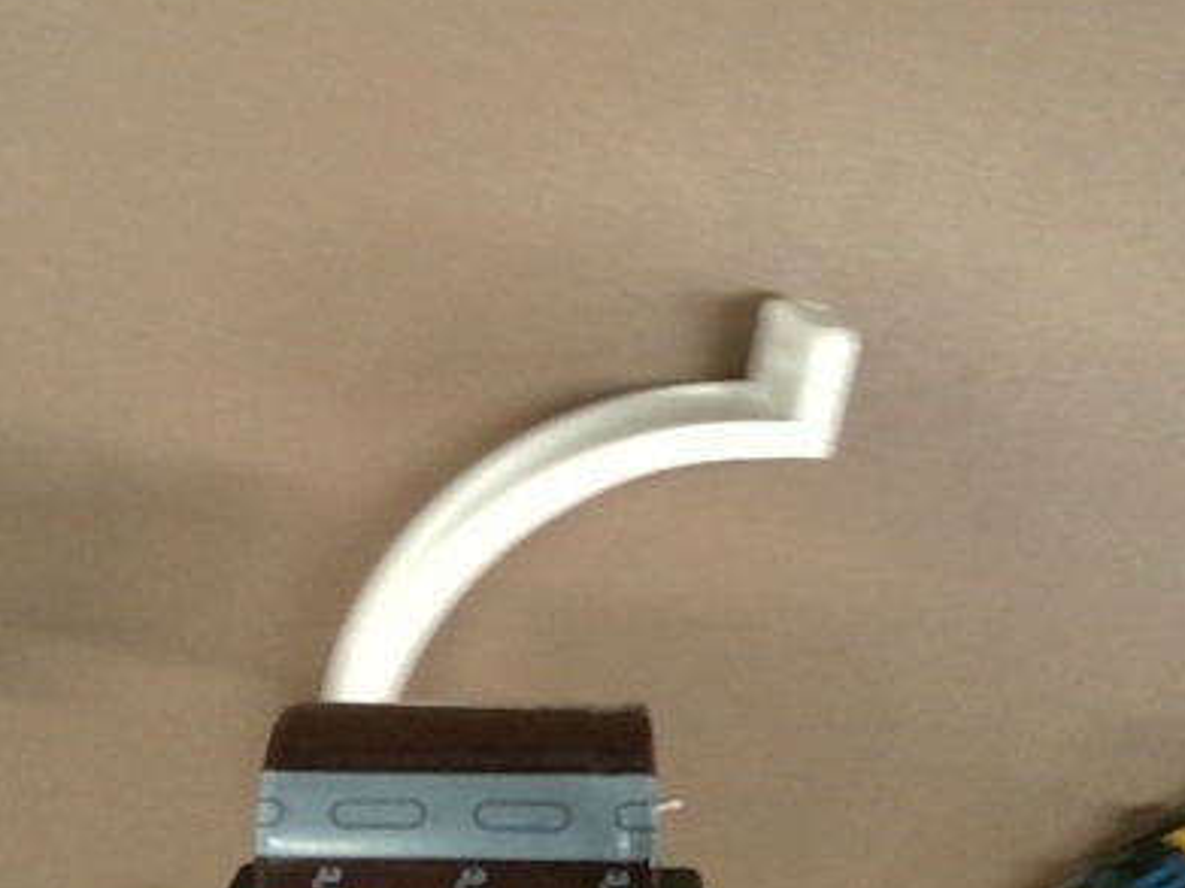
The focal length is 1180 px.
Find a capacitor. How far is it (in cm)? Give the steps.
Location: (419, 825)
Opposite edges: (259, 824), (656, 830)
Apparent span = √((656 - 259)² + (830 - 824)²) = 397 px
Actual span ≈ 4.6 cm
Depth = focal length · actual span / apparent span = 1180 · 4.6 / 397 = 13.7 cm
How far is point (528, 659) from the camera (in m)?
0.247
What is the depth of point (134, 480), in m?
0.221
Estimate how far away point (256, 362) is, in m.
0.219
